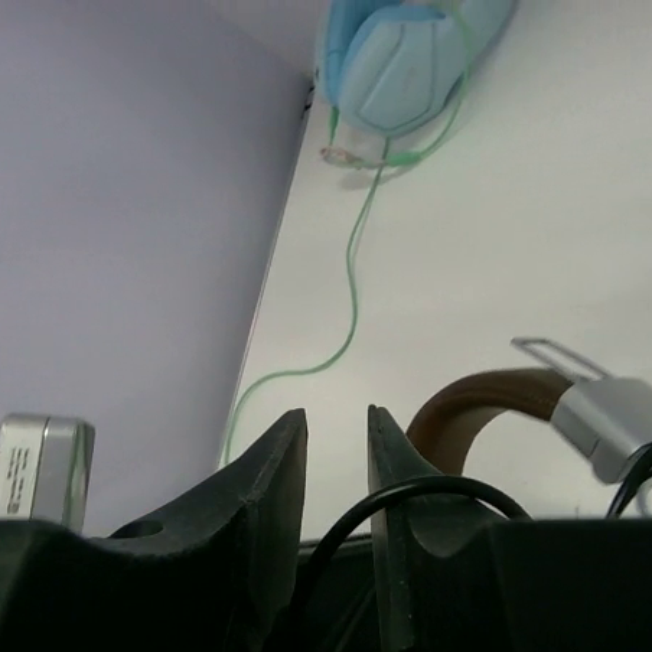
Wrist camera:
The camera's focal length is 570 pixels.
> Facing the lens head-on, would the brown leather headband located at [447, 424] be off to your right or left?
Left
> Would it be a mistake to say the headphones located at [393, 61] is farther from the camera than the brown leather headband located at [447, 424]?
No
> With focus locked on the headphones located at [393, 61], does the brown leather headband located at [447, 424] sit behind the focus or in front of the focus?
In front of the focus
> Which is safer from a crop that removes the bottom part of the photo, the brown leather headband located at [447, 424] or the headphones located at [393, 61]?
The headphones
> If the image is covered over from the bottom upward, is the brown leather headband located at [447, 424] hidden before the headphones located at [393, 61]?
Yes
